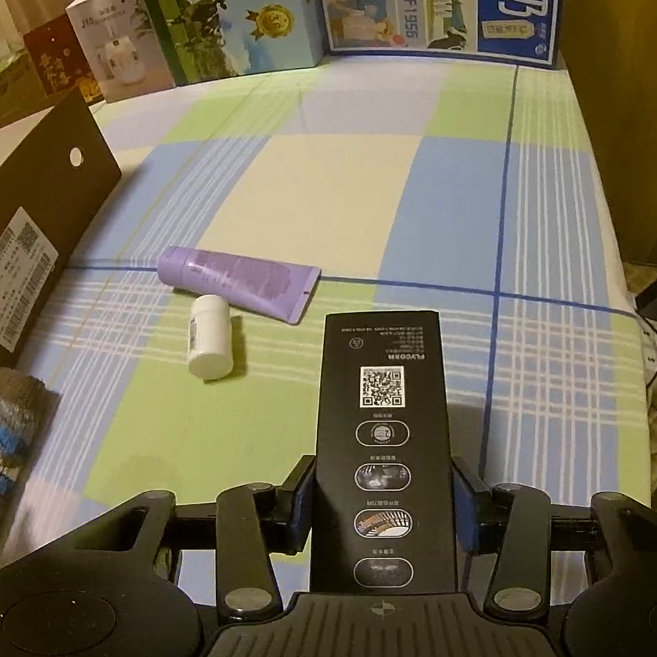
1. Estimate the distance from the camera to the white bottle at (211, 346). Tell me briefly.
9.7 inches.
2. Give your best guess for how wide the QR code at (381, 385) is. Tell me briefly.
About 0.5 inches.
